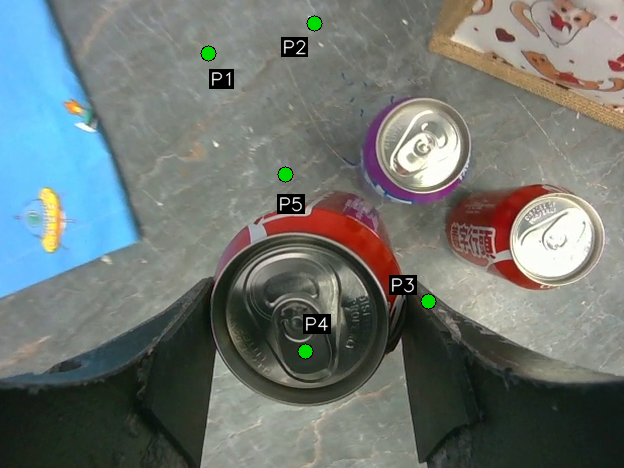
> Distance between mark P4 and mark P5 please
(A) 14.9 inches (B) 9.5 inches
B
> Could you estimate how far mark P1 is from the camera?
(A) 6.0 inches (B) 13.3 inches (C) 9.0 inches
B
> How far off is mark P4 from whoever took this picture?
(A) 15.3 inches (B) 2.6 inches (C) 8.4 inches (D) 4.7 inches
D
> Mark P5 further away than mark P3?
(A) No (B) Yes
B
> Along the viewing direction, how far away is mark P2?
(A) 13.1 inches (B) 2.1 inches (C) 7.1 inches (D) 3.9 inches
A
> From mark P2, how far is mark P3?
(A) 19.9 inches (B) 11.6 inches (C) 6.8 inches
B
